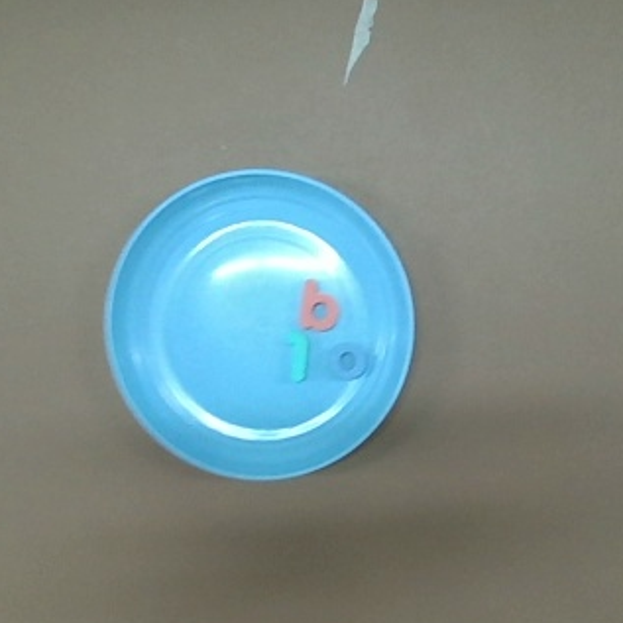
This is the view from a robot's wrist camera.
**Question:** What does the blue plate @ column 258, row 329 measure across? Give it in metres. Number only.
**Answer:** 0.198

